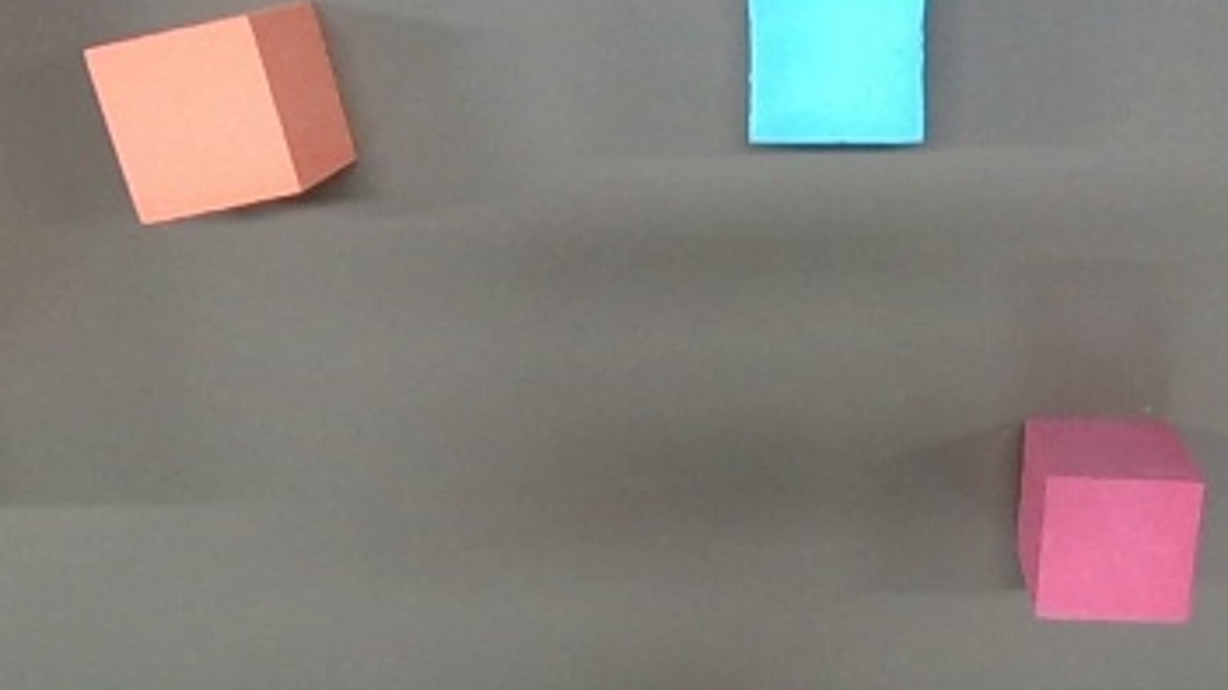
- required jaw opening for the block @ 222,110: 7.9 cm
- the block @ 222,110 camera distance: 45.7 cm
